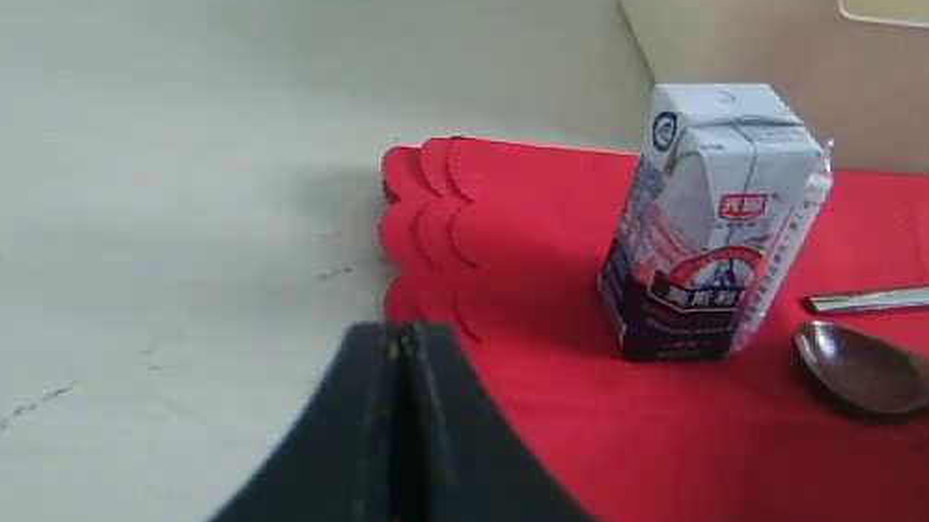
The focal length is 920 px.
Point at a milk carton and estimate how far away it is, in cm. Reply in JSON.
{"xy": [726, 166], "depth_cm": 29.4}
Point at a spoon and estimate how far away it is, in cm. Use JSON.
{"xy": [883, 381], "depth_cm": 34.8}
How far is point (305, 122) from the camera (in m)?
0.480
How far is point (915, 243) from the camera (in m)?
0.427
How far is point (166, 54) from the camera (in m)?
0.521
